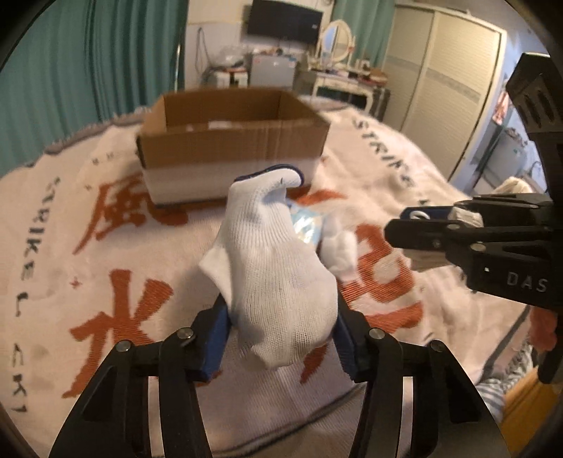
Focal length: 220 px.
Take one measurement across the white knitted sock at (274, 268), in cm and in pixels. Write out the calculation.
Actual size: about 5.4 cm
Edges: (217, 287), (317, 254)
Size in the image = sqrt((317 - 217)^2 + (287 - 254)^2) = 105 px
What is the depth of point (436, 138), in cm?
164.7
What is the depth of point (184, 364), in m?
0.059
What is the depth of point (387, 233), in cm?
12.7
